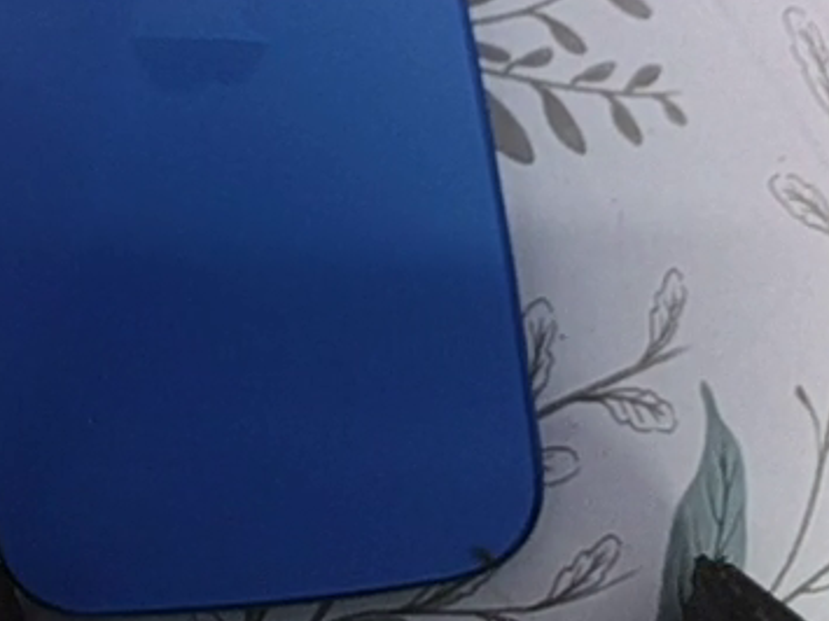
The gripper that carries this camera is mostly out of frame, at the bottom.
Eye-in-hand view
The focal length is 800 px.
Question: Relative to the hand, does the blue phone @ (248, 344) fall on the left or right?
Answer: Left.

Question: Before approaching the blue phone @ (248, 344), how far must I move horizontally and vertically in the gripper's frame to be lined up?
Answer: 0.013 m to the left, then 0.033 m up.

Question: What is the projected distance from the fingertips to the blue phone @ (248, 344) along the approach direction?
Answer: About 0.016 m.

